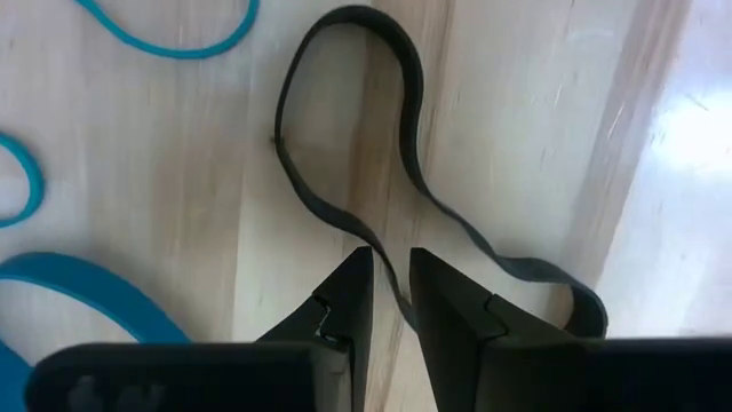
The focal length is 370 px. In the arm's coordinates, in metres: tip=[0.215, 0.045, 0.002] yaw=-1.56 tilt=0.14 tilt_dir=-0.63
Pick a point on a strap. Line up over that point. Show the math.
Strap: at (530, 269)
Going straight down, the gripper lands at: (391, 247)
Gap right in the image ≈ 0.050 m
Gap up in the image ≈ -0.011 m
Image right, in the arm's axes = (cos(yaw), sin(yaw)) = (cos(-1.56), sin(-1.56)) = (0.011, -1.000)
Image up, in the arm's axes = (-sin(yaw), cos(yaw)) = (1.000, 0.011)
Move = gap right × image right + gap up × image up = 0.050 × (0.011, -1.000) + (-0.011) × (1.000, 0.011) = (-0.010, -0.050) m
Target = tip + move = (0.215, 0.045) + (-0.010, -0.050) = (0.205, -0.005) m
Distance to move = √((-0.010)² + (-0.050)²) = 0.051 m
Already lined up (within 0.02 m)? 0.051 ≥ 0.02, so no
